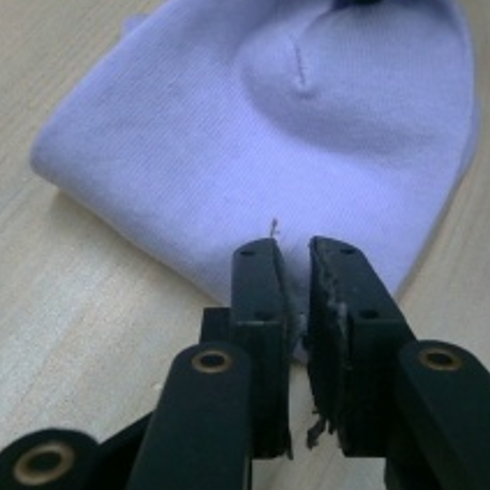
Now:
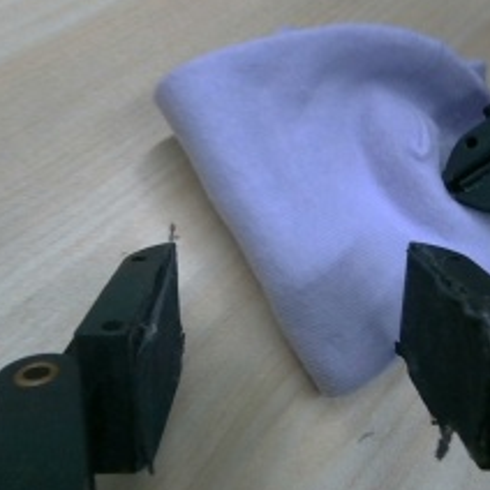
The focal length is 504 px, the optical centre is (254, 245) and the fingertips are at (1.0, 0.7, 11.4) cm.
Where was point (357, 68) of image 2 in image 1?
[220, 28]
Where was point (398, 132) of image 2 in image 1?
[279, 80]
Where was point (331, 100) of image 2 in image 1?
[209, 78]
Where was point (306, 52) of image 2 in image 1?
[150, 46]
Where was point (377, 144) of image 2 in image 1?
[268, 101]
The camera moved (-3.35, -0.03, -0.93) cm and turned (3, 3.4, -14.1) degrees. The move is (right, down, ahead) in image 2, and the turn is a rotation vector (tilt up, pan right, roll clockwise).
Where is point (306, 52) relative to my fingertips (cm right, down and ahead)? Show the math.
Same point in image 1: (150, 46)
Lens distortion: small
Without the rotation = (150, 46) rotated by (-3, -3.4, 14.1) degrees = (169, 51)
Parallax in x = 169 - 306 = -137 px
Pixels from centre = 169 - 254 = -85 px
Depth = (focal length * move right - pixels from centre * move ahead) / parallax = (504 * (-3.35) - (-85) * (-0.93)) / (-137) = (-1688.4 - 79.05) / (-137) = -1767.45 / (-137) = 12.9 cm
Right of the camera = (x - centre x) * depth / focal length = (306 - 254) * 12.9 / 504 = 1.3 cm
Down from the camera = (y - centre y) * depth / focal length = (52 - 245) * 12.9 / 504 = -4.9 cm
Offset = (right, down, depth) - fingertips = (1.3, -4.9, 12.9) - (1.0, 0.7, 11.4) = (0.3, -5.6, 1.5) cm
Between the fingers? no
